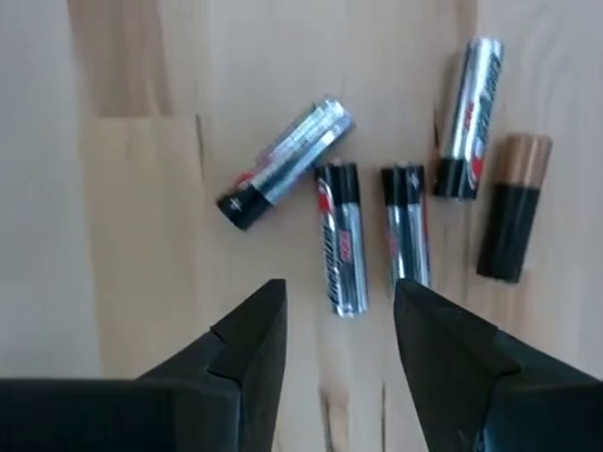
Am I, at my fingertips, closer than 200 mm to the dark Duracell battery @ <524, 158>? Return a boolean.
True
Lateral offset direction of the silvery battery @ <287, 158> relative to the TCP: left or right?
left
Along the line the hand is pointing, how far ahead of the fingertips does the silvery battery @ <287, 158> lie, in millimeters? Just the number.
29
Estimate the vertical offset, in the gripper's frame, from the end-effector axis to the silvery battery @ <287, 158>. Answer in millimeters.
32 up
